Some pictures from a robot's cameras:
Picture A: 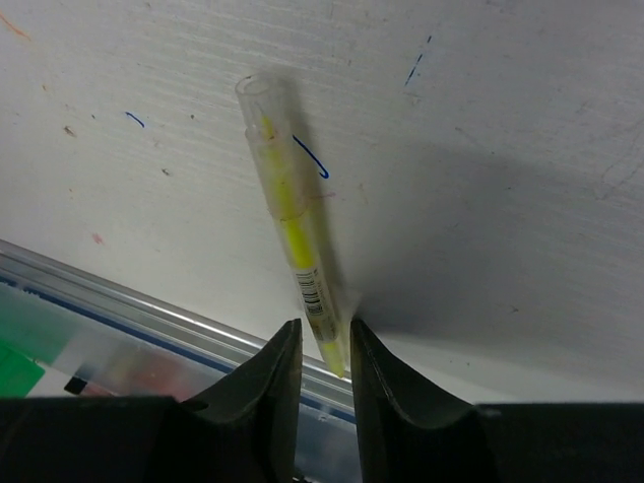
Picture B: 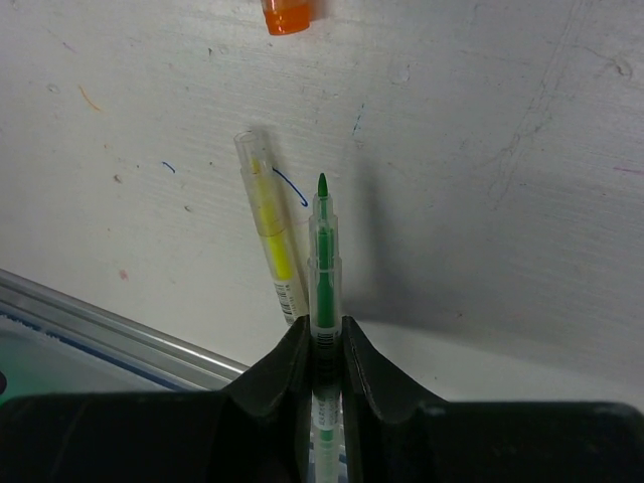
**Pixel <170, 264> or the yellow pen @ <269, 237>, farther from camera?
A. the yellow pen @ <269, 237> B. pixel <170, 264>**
B. pixel <170, 264>

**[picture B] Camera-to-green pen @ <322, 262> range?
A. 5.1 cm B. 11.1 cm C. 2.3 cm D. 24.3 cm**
B. 11.1 cm

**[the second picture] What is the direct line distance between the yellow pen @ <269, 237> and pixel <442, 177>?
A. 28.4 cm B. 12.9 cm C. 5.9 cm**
C. 5.9 cm

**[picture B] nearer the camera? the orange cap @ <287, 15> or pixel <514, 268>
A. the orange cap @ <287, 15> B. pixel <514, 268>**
A. the orange cap @ <287, 15>

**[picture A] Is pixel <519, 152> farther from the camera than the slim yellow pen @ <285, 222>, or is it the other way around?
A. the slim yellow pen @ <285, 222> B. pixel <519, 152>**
A. the slim yellow pen @ <285, 222>

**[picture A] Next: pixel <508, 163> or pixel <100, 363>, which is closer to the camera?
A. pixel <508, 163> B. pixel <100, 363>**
A. pixel <508, 163>

